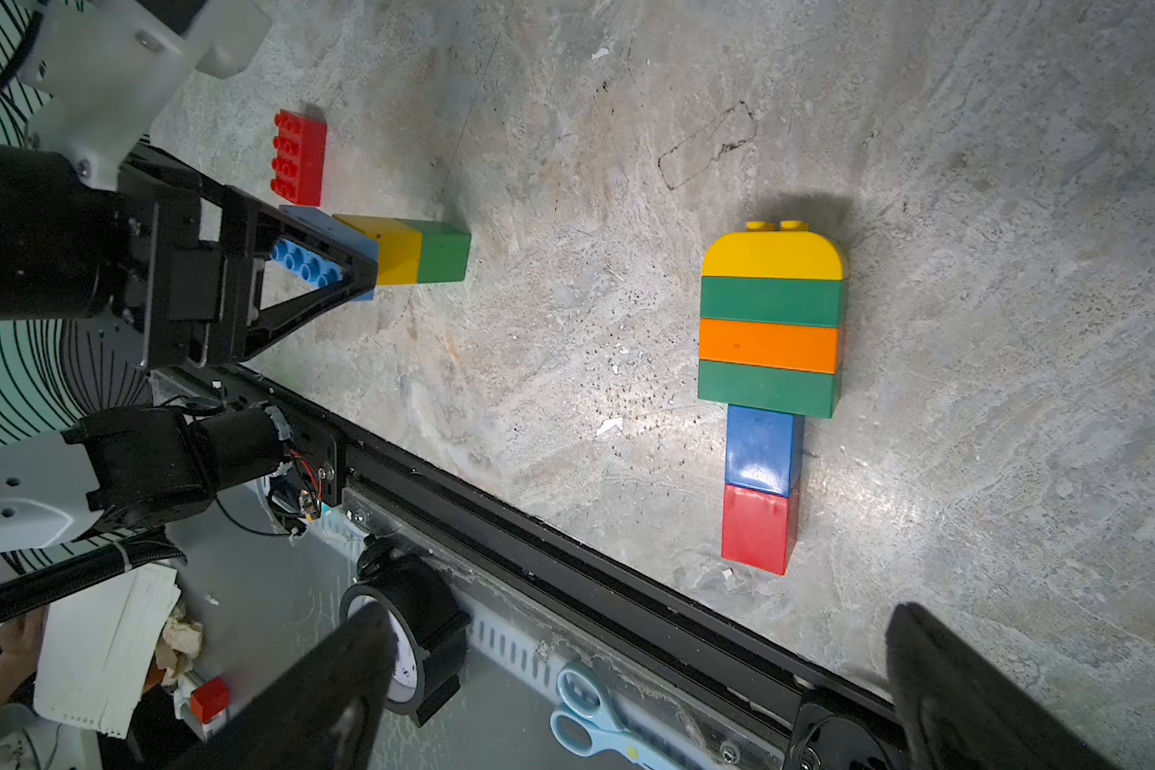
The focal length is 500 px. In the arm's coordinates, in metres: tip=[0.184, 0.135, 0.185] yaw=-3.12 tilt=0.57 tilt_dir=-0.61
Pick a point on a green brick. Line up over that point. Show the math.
Green brick: pixel (794, 392)
Going straight down, the gripper lands at: (788, 427)
Offset right in the picture ~ 0.002 m
Offset up in the picture ~ 0.016 m
Picture right, in the arm's axes = (cos(yaw), sin(yaw)) = (cos(-3.12), sin(-3.12)) = (-1.000, -0.022)
Picture up, in the arm's axes = (-sin(yaw), cos(yaw)) = (0.022, -1.000)
Move = offset right * picture right + offset up * picture up = 0.002 * (-1.000, -0.022) + 0.016 * (0.022, -1.000) = (-0.002, -0.016) m
Goal = tip + move = (0.184, 0.135) + (-0.002, -0.016) = (0.182, 0.119) m
Length of the move = sqrt((-0.002)**2 + (-0.016)**2) = 0.016 m
Lined up to begin with (within 0.02 m)? 0.016 < 0.02, so yes
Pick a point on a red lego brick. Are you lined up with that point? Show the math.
Red lego brick: pixel (760, 515)
Going straight down, the gripper lands at: (788, 427)
Offset right in the picture ~ -0.011 m
Offset up in the picture ~ -0.043 m
Picture right, in the arm's axes = (cos(yaw), sin(yaw)) = (cos(-3.12), sin(-3.12)) = (-1.000, -0.022)
Picture up, in the arm's axes = (-sin(yaw), cos(yaw)) = (0.022, -1.000)
Move = offset right * picture right + offset up * picture up = -0.011 * (-1.000, -0.022) + (-0.043) * (0.022, -1.000) = (0.010, 0.043) m
Goal = tip + move = (0.184, 0.135) + (0.010, 0.043) = (0.194, 0.178) m
Length of the move = sqrt(0.010**2 + 0.043**2) = 0.044 m
Lined up (within 0.02 m)? 0.044 >= 0.02, so no
